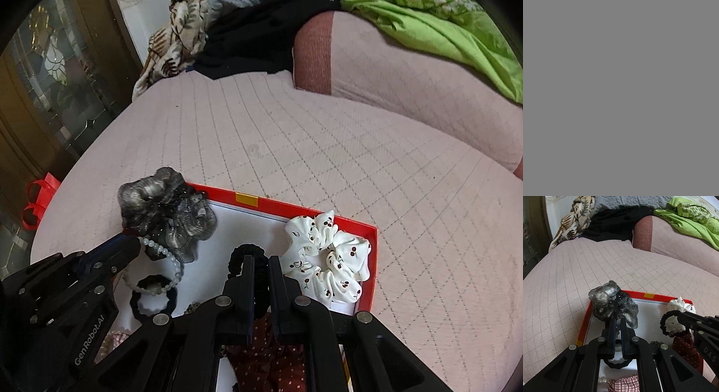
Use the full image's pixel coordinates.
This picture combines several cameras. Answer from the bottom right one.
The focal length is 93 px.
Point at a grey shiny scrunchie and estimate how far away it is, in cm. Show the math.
Position in the image: (613, 304)
Edge pixels: (595, 287), (634, 329)
Apparent span = √((634 - 595)² + (329 - 287)²) = 57 px
True span ≈ 9.9 cm
Depth = focal length × true span / apparent span = 93 × 9.9 / 57 = 16.2 cm
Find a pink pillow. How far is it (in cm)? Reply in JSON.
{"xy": [679, 245], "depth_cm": 37.5}
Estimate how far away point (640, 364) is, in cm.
4.9
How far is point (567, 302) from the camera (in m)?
0.220
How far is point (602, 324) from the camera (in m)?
0.185
